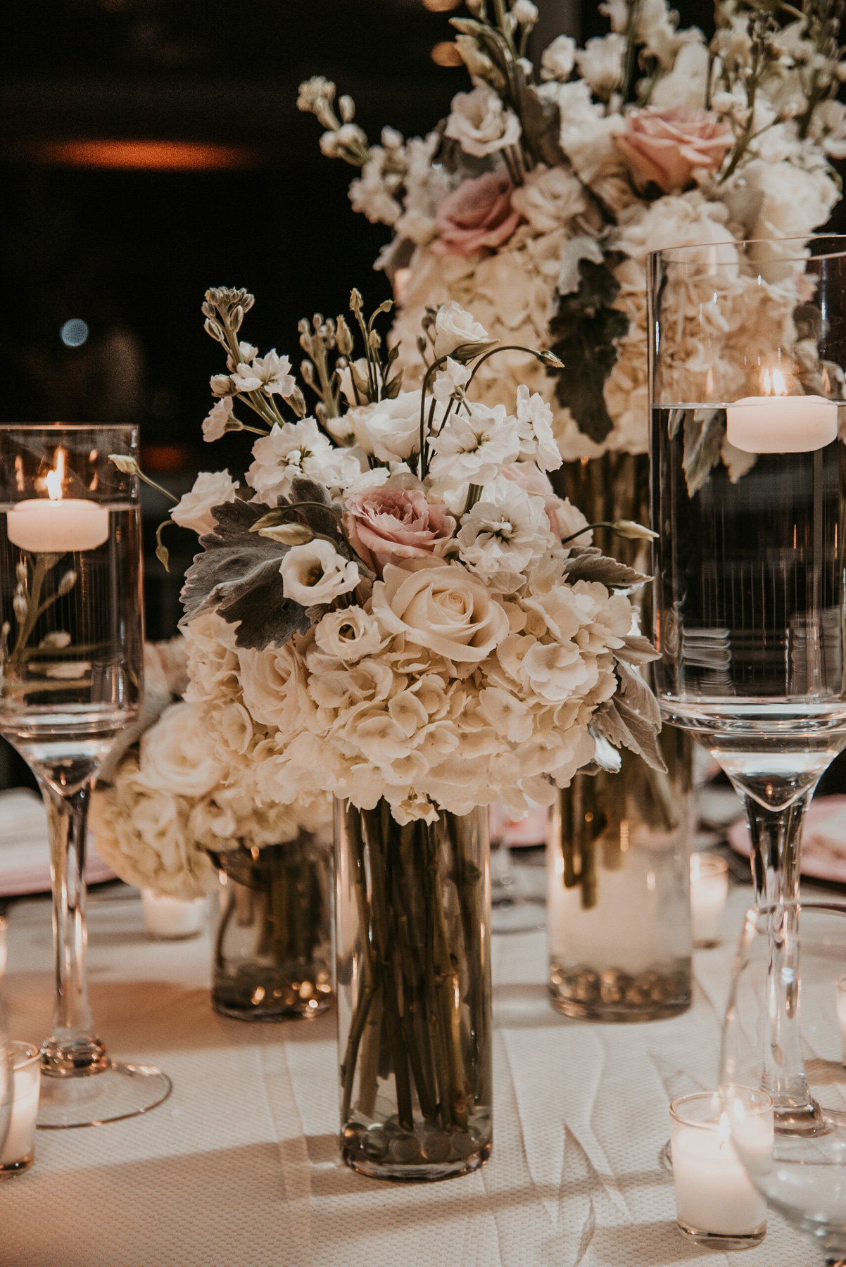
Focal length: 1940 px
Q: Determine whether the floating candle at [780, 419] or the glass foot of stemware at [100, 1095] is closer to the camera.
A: The floating candle.
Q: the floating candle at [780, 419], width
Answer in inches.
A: About 2.6 inches.
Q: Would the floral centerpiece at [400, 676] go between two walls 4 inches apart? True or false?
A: False.
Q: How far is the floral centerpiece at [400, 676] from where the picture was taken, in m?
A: About 1.091 metres.
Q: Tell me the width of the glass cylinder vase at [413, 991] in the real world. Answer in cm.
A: About 9.2 centimetres.
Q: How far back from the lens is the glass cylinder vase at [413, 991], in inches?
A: About 46.7 inches.
